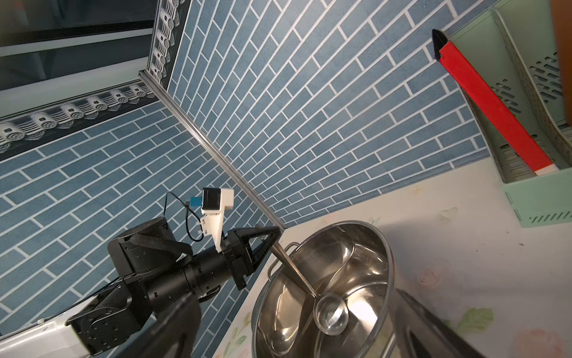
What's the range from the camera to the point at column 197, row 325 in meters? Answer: Somewhere near 0.092 m.
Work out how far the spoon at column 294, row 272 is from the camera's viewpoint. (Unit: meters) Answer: 0.416 m, roughly.
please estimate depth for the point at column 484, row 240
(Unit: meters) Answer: That's 0.367 m.
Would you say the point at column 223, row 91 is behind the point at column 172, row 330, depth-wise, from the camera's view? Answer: Yes.
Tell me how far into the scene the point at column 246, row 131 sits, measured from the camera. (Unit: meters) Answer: The depth is 0.843 m.
